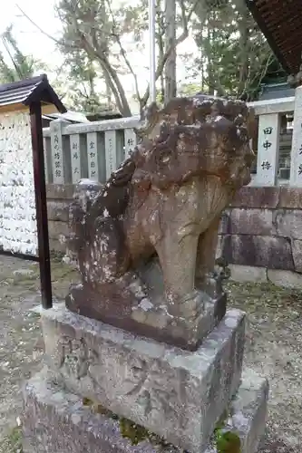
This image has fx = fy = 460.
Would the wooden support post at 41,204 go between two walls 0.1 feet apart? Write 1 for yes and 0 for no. 0
